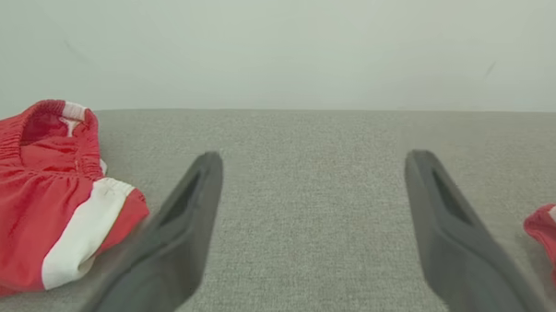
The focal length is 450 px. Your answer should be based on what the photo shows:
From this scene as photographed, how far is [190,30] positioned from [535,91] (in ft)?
1.617

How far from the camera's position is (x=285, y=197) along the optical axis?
32.1 cm

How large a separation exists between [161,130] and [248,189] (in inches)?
5.79

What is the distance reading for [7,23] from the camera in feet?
2.026

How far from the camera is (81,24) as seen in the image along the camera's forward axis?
0.612m

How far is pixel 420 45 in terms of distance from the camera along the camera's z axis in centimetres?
59.4

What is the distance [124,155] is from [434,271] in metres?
0.351

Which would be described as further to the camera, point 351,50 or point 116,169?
point 351,50

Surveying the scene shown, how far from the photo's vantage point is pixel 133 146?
40.8 centimetres

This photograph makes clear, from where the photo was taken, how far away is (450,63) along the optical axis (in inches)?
23.71

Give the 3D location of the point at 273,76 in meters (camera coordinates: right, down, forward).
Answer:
(-0.004, -0.112, 0.627)

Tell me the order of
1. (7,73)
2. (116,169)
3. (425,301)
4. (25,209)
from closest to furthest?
(425,301)
(25,209)
(116,169)
(7,73)

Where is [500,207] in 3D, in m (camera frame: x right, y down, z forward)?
(0.155, 0.036, 0.297)

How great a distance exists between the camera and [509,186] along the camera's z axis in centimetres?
32.0

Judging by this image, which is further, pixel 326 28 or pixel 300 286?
pixel 326 28

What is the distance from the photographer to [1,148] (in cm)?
34.2

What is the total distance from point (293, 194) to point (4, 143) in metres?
0.223

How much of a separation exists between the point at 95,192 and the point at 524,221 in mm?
262

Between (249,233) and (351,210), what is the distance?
7.1 centimetres

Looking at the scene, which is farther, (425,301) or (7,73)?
(7,73)

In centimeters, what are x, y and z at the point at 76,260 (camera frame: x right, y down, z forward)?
(-10.4, 5.4, 23.9)

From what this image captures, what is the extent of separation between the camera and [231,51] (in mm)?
615

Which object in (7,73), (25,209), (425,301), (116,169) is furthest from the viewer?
(7,73)
